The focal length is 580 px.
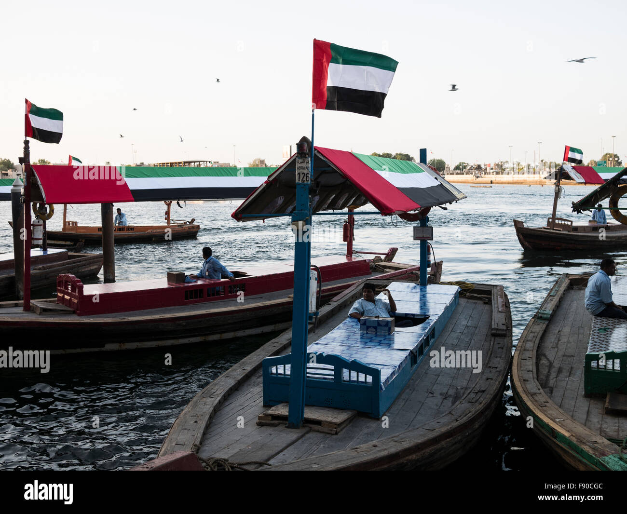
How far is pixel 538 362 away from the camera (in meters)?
9.75

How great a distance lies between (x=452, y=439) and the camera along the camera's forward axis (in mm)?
7043

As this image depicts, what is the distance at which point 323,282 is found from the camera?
728 inches

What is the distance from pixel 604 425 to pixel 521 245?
31718 mm

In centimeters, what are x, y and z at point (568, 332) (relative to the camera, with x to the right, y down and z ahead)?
(499, 149, 1145)

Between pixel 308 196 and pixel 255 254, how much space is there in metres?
32.2

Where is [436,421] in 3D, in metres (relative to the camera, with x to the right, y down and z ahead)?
(1.53, 2.05, 7.28)

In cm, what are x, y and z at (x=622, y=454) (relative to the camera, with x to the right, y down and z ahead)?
(323, 206, 609)

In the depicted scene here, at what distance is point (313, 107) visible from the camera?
22.9 ft

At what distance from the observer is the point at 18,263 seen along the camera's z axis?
2023 cm

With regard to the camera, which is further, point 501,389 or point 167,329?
point 167,329

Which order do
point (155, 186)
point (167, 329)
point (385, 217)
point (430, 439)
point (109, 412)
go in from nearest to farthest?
point (430, 439) < point (109, 412) < point (167, 329) < point (155, 186) < point (385, 217)

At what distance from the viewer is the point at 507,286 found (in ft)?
85.2

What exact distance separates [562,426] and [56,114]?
45.7 feet

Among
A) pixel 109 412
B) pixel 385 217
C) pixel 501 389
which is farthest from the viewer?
pixel 385 217

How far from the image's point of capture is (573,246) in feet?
111

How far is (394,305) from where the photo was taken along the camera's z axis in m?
11.4

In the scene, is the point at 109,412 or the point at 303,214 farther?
the point at 109,412

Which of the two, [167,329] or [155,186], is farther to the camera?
[155,186]

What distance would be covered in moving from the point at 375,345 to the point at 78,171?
1011cm

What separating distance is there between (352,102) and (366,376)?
345 centimetres

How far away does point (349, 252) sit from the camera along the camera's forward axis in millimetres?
20375

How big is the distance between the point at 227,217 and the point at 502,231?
121 feet
